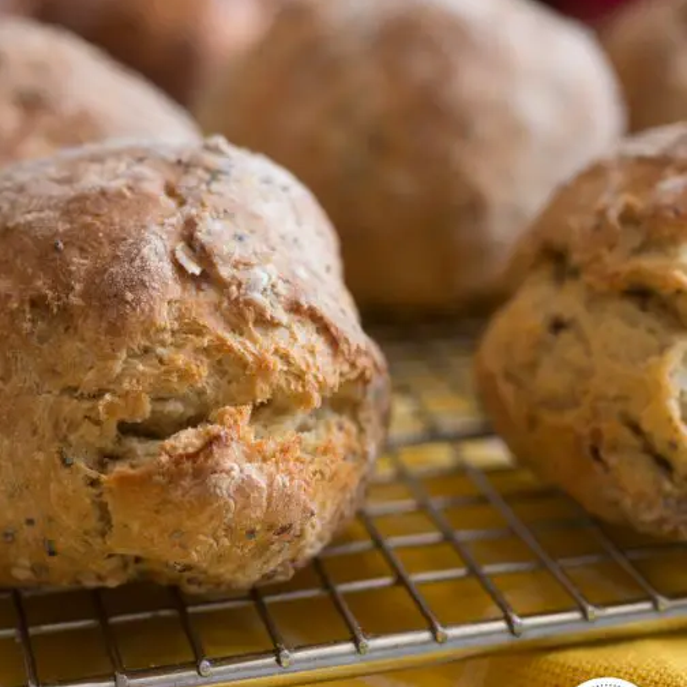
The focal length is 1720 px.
Nearer to camera: the crusty bread roll located at (116, 376), or the blurred bread roll in background located at (423, 121)?
1) the blurred bread roll in background 2) the crusty bread roll
Answer: 2)
Nearer to camera: the spot at (552, 52), or the spot at (6, 187)?
1) the spot at (552, 52) 2) the spot at (6, 187)
Answer: 2)
What distance separates the spot at (464, 672) from the camera?
1) 26.1 cm 2) 13.3 cm 3) 6.8 cm 4) 51.0 cm
Answer: 1)
Is the spot at (202, 581) at less than 50 cm from the camera?
1) No 2) Yes
Answer: 2)
